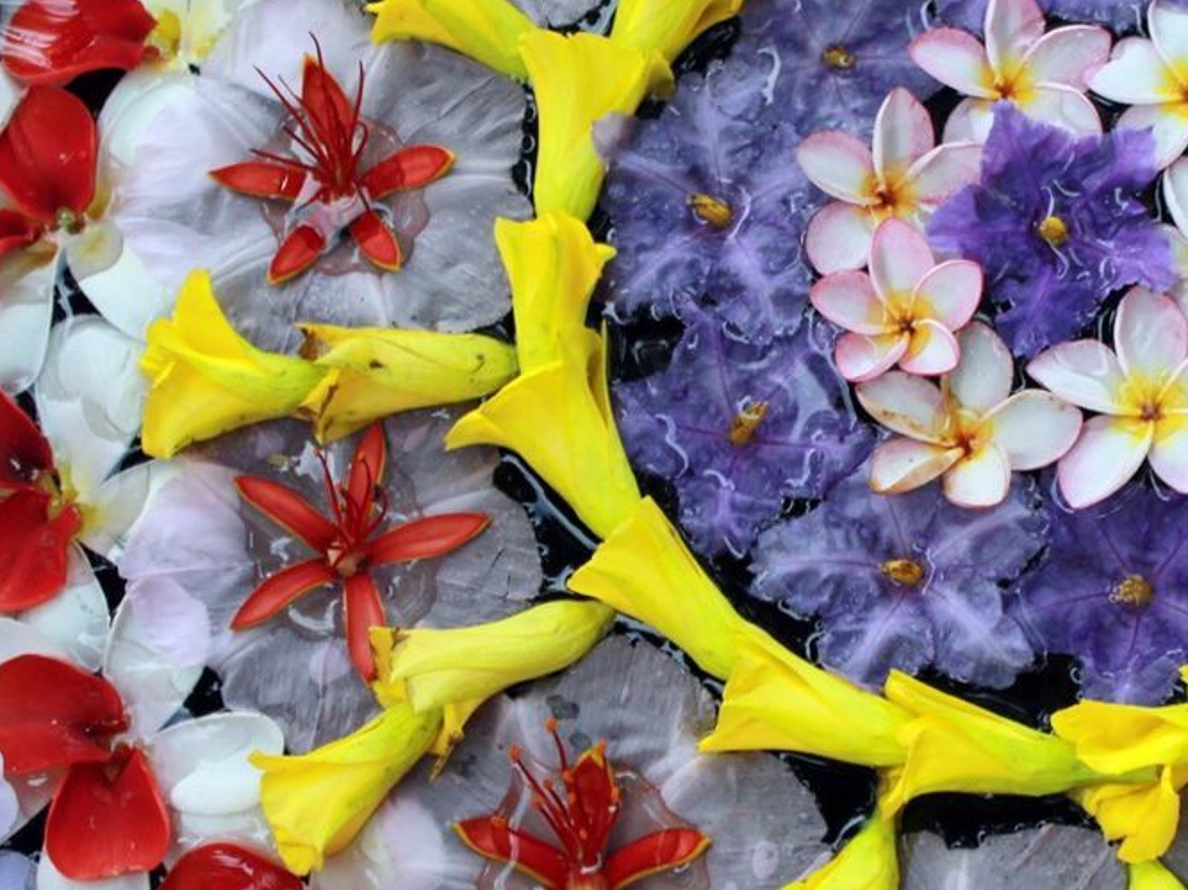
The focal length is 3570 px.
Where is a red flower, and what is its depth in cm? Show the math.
Pixel: (348, 543)
Edges: (231, 616), (482, 512)
Span in pixels = √((482 − 231)² + (616 − 512)²) = 272 px
Real span ≈ 7.1 cm
Distance from the camera = focal length × real span ÷ span in pixels = 3570 × 7.1 ÷ 272 = 93.2 cm
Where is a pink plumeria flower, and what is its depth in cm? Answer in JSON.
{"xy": [1153, 403], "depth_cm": 94.7}
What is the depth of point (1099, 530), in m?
0.943
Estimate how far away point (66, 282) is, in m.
0.968
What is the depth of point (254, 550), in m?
0.949
